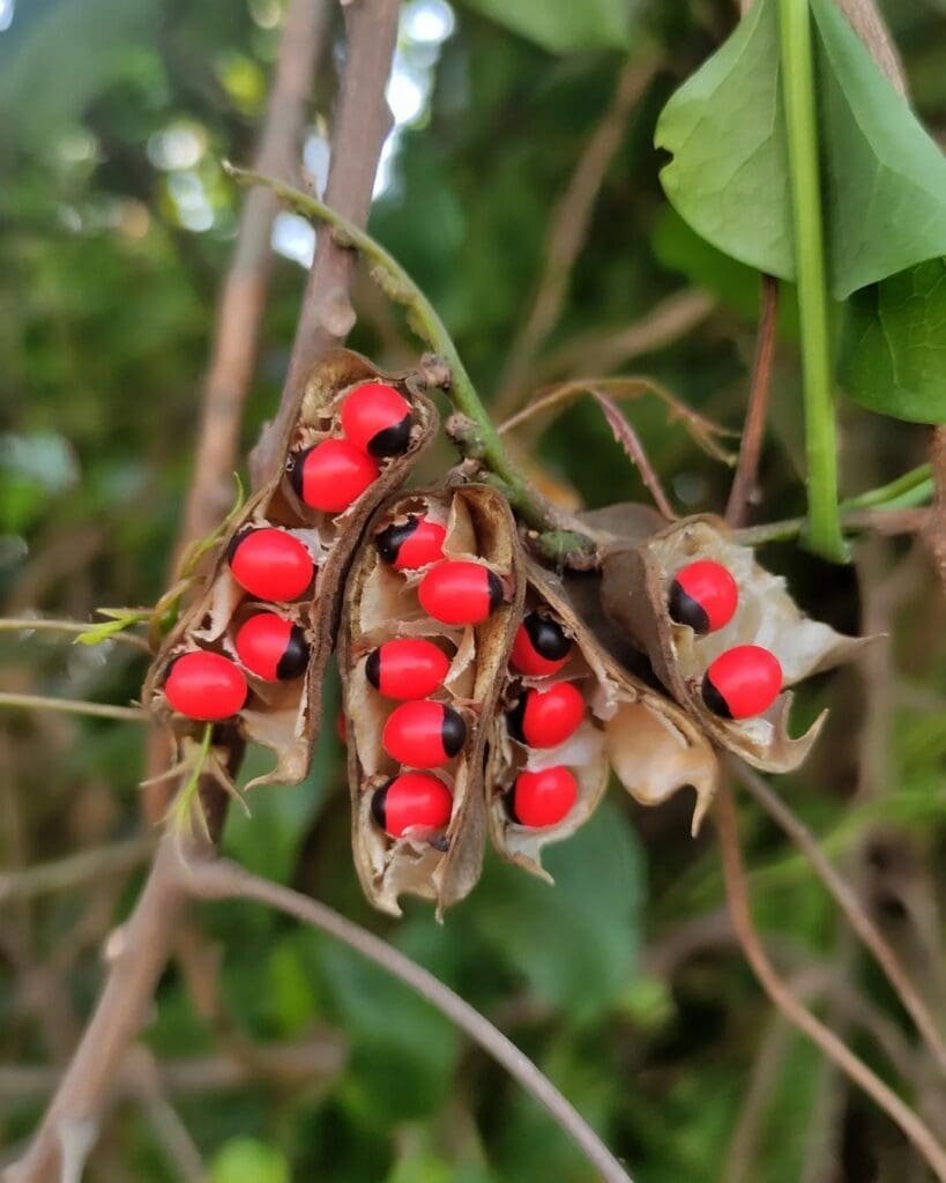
For this image, determine the depth of the brown pod husk located at x=317, y=604.
A: 11.8 centimeters
B: 5.8 centimeters
A
the depth at the green vine stem located at x=444, y=348?
A: 2.7 centimeters
B: 5.7 centimeters
C: 11.9 centimeters
D: 1.3 centimeters
C
How far off is the rosary pea seed located at x=742, y=682 from the green vine stem located at x=444, y=348?
A: 5.5 centimeters
B: 3.4 centimeters
B
So how long's the green vine stem located at x=444, y=348?
A: 4.0 centimeters
B: 7.8 centimeters
C: 2.0 centimeters
D: 15.4 centimeters
A
From end to end, how long is the brown pod husk located at x=317, y=604?
A: 7.1 centimeters
B: 3.3 centimeters
C: 15.0 centimeters
B
